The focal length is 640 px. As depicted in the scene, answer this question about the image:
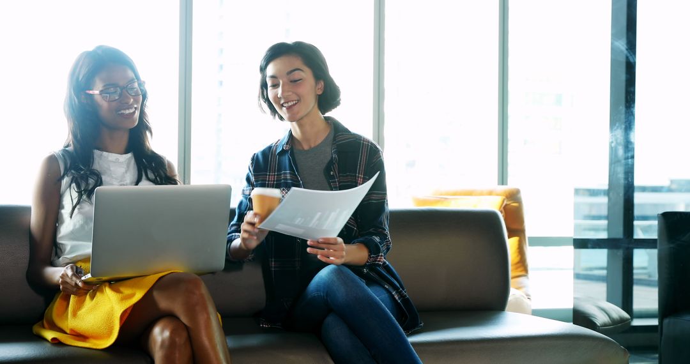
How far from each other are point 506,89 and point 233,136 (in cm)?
181

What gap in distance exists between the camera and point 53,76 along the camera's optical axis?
3615mm

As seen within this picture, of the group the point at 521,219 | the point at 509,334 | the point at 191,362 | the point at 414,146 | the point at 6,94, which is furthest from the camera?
the point at 414,146

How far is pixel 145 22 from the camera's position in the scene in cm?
372

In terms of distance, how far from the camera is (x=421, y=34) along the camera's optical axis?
13.9 feet

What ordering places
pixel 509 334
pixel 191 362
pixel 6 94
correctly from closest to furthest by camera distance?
pixel 191 362 → pixel 509 334 → pixel 6 94

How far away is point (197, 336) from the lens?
1.43 metres

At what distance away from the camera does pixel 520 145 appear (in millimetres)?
4270

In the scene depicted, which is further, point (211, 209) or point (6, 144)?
point (6, 144)

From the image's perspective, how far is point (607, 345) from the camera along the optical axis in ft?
6.24

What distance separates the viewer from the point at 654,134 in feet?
8.72

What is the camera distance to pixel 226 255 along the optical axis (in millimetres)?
2041

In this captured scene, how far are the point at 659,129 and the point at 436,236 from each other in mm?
1142

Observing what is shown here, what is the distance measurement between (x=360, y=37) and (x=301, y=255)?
2.46 meters

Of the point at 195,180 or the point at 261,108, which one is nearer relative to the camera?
the point at 261,108

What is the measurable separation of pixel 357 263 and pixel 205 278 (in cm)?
52

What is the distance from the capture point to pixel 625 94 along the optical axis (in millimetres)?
2656

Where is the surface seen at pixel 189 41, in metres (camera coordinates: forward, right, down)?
(3.74, -0.91, -0.82)

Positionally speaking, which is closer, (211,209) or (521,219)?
(211,209)

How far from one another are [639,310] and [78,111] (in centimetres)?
225

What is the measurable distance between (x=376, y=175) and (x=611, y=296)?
4.78ft

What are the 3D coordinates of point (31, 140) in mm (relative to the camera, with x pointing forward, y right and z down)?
(3604, -1764, -232)

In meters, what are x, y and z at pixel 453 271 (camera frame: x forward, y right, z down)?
(2.25, 0.38, 0.32)
